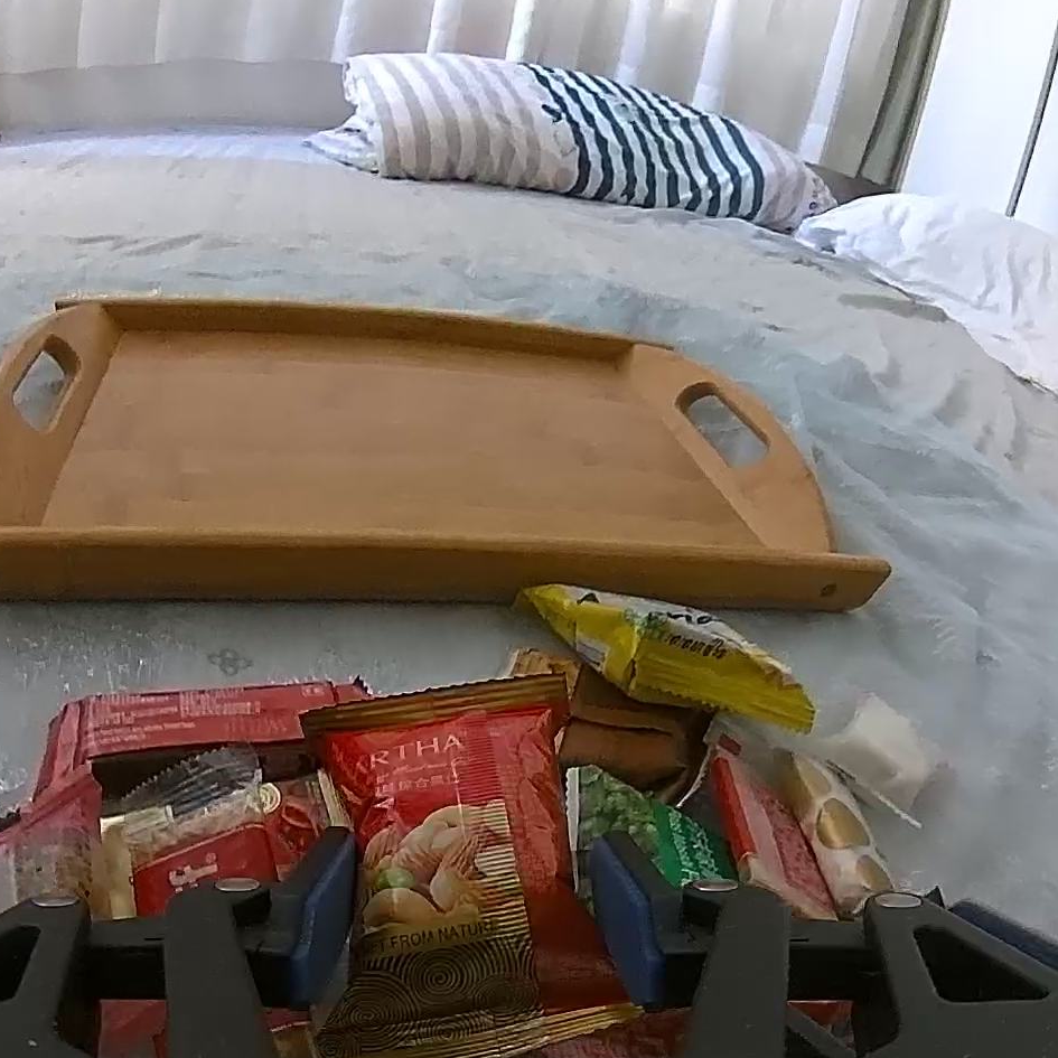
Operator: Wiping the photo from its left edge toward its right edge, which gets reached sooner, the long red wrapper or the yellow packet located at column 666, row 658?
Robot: the long red wrapper
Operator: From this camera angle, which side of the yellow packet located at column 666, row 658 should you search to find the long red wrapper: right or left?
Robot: left
